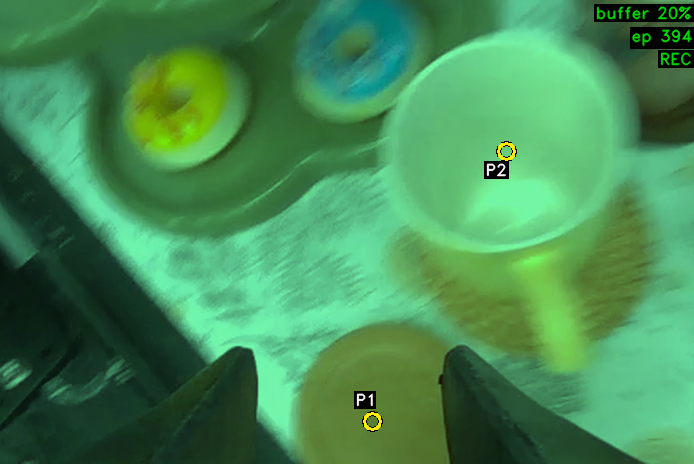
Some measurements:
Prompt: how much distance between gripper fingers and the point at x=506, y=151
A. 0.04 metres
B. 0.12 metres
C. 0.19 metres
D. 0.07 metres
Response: C. 0.19 metres

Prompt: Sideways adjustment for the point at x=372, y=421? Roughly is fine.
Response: 0.01 metres to the right

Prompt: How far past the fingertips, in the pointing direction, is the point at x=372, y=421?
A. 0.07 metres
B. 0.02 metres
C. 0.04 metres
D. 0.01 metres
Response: A. 0.07 metres

